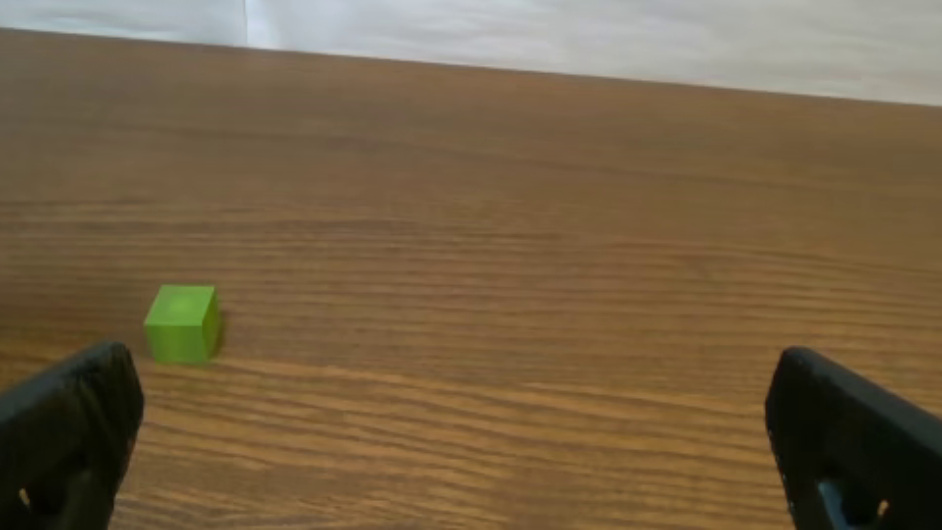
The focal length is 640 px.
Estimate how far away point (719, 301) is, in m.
0.371
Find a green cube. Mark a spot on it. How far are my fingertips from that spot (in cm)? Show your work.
Where the fingertips would meet: pixel (452, 381), depth ≈ 9.9 cm
Green cube: pixel (185, 322), depth ≈ 29.9 cm
Ahead = object depth − fingertip depth = 29.9 − 9.9 = 20.0 cm
Right of the fingertips ≈ -12.4 cm
Down from the fingertips ≈ 3.5 cm
Total distance = √(ahead² + right² + down²) = √(20.0² + (-12.4)² + 3.5²) = 23.8 cm
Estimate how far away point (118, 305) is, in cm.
33.9
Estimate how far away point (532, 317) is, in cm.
35.1
